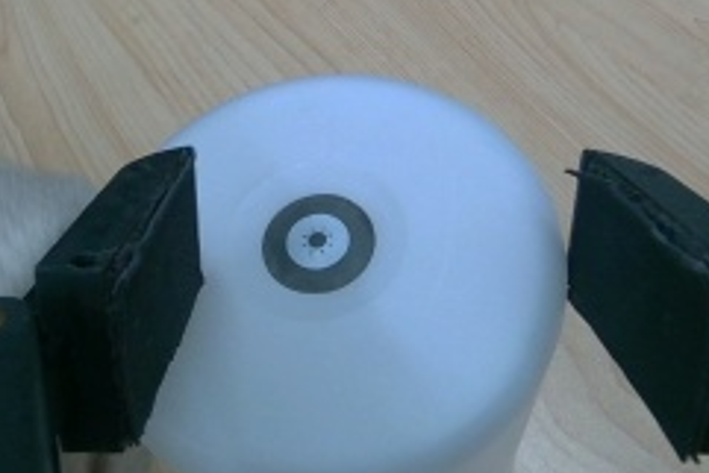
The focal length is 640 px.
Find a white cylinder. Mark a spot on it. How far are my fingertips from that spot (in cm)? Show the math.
Where the fingertips would meet: pixel (381, 201), depth ≈ 11.2 cm
White cylinder: pixel (348, 395), depth ≈ 9.3 cm
Ahead = object depth - fingertip depth = 9.3 - 11.2 = -1.9 cm
Right of the fingertips ≈ -0.6 cm
Down from the fingertips ≈ 2.7 cm
Distance = √(ahead² + right² + down²) = √((-1.9)² + (-0.6)² + 2.7²) = 3.4 cm
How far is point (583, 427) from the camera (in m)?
0.193
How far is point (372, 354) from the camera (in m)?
0.096
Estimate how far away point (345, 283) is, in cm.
10.4
